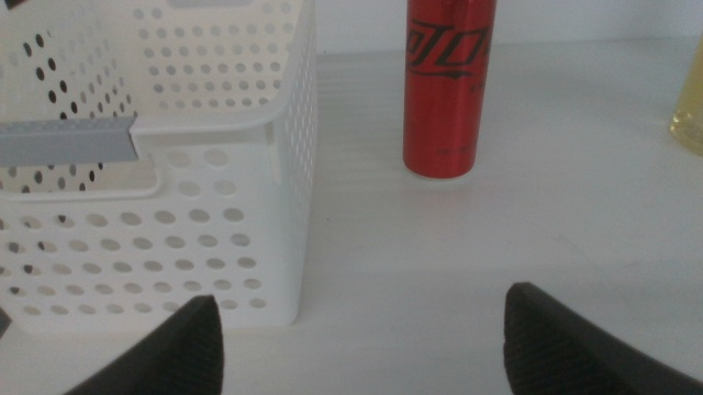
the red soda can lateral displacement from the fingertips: Right 6 cm.
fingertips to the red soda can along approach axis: 22 cm.
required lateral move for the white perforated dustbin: Left.
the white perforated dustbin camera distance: 22 cm.
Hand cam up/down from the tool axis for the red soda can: Up.
